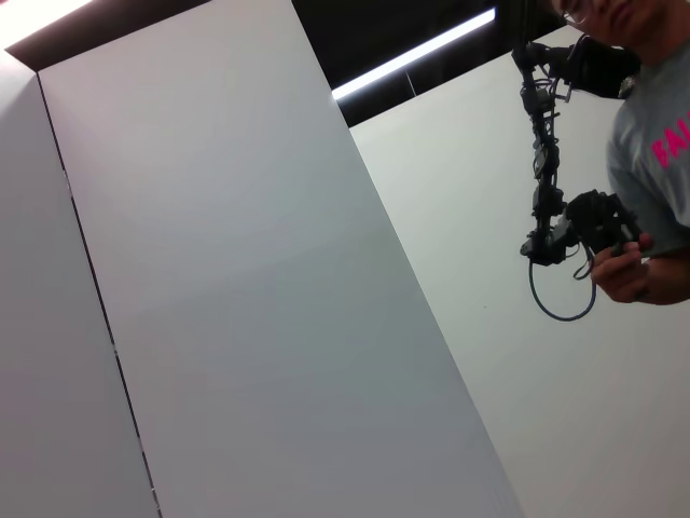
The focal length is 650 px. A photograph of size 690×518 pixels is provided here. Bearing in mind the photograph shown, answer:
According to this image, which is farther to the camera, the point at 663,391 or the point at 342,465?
the point at 663,391

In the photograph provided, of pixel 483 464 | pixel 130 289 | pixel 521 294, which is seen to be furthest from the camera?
pixel 521 294

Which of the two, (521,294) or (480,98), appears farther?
(480,98)

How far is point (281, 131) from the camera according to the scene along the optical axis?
903mm

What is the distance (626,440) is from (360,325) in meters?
1.898

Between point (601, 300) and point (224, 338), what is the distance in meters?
2.042

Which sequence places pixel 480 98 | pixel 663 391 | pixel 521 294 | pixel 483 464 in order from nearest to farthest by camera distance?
pixel 483 464 < pixel 663 391 < pixel 521 294 < pixel 480 98

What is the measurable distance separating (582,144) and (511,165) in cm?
29.4

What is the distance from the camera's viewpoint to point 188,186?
2.950ft

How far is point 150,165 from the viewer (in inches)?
36.05

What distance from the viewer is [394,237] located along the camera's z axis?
843 millimetres

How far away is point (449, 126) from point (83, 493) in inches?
102.79

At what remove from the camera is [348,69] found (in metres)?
4.372

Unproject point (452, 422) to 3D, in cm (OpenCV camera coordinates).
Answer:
(13.5, 18.9, 77.5)

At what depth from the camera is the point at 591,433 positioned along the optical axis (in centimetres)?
239.3

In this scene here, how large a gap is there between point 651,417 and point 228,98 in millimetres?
2036

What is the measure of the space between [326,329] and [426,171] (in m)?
2.264

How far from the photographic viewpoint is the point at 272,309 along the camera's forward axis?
2.748ft

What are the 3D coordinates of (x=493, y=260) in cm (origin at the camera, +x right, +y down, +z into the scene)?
(64.7, -0.5, 273.6)

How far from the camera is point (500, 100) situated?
297.6 centimetres

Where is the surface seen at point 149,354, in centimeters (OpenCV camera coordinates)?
(-24.1, 11.9, 84.3)

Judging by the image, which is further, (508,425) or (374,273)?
(508,425)

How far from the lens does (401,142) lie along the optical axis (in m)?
3.087
